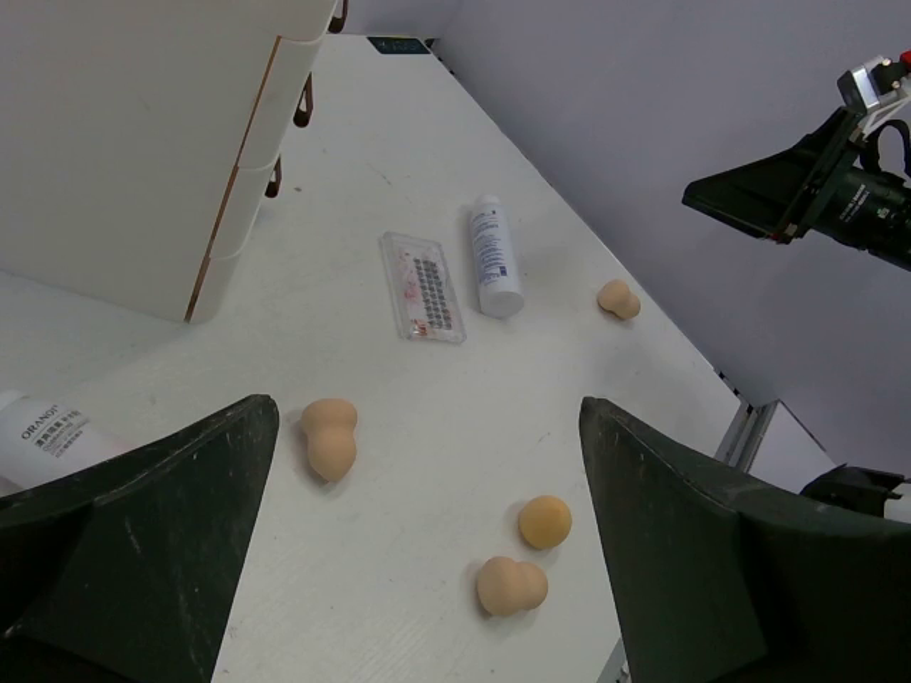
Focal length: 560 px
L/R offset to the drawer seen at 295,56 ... Left by 6.4 centimetres
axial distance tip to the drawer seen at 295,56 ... 17.9 centimetres
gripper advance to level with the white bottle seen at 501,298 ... 30.4 centimetres
